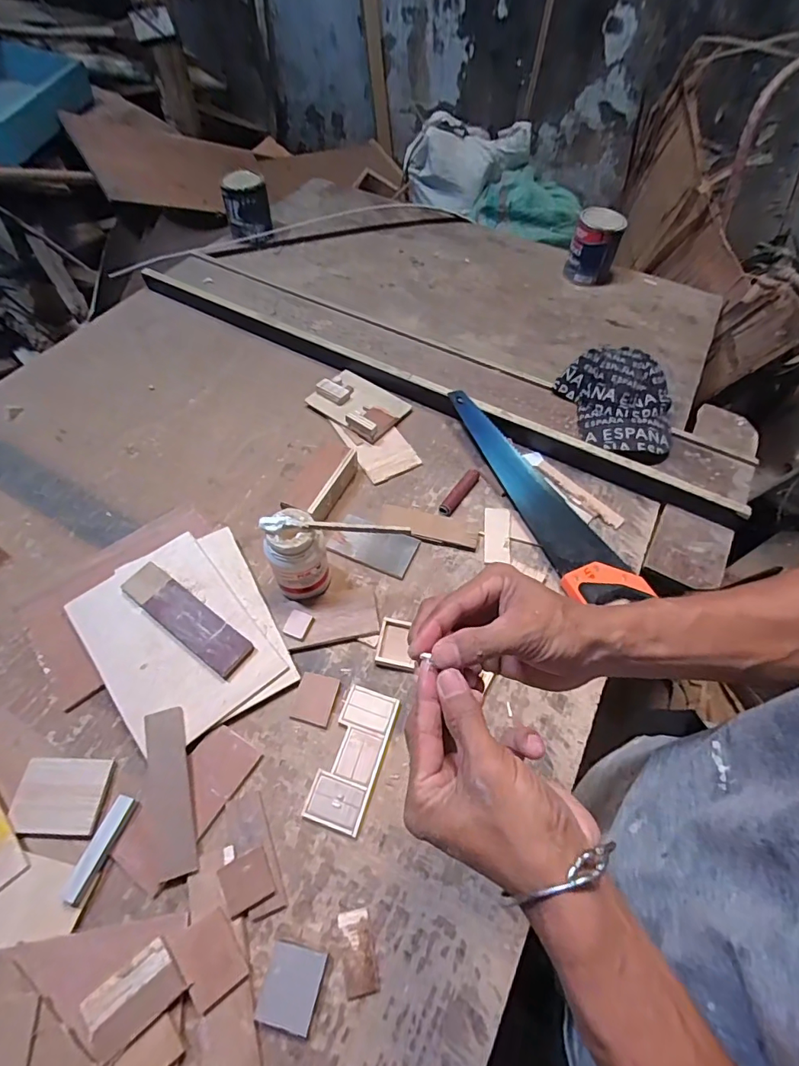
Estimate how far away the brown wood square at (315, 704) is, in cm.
61.9
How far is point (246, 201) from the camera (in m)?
1.159
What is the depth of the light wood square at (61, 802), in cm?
55.5
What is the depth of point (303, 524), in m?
0.606
